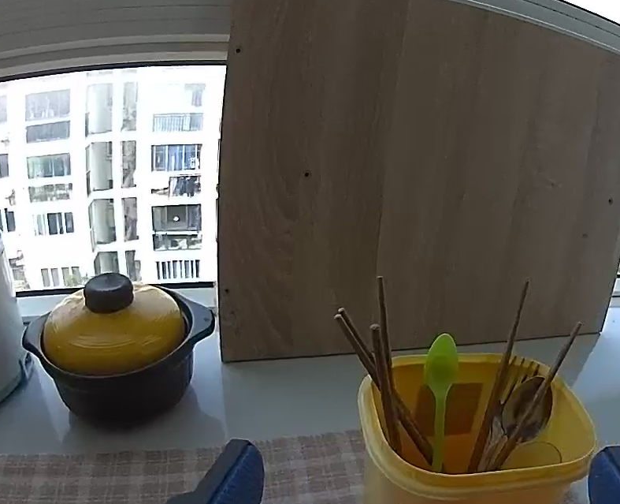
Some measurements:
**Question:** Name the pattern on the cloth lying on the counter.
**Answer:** plaid checks

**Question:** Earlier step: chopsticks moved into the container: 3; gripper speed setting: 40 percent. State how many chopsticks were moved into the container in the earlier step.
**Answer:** 3 chopsticks

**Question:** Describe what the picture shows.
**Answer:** A dark pot with a lid and a yellow container of chopsticks and spoons sit on a counter by a window, with a large board propped up behind them.

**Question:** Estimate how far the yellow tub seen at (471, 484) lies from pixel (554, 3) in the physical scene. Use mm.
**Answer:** About 618 millimetres, straight-line.

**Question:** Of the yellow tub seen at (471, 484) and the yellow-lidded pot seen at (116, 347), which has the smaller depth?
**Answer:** The yellow tub is nearer.

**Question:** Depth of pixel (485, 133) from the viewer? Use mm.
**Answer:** Somewhere near 508 millimetres.

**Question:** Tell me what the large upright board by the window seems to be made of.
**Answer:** wood

